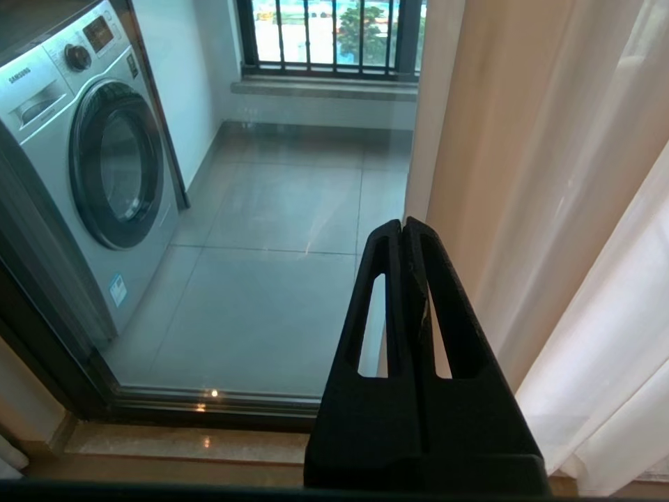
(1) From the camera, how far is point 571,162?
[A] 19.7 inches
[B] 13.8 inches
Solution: A
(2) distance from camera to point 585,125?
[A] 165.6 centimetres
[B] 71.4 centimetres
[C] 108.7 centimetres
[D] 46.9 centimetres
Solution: D
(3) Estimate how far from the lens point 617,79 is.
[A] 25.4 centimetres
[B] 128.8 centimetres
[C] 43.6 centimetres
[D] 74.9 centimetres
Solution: C
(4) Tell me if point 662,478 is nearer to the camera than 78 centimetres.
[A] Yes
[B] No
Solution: B
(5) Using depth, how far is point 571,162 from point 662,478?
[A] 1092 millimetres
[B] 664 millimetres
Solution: A
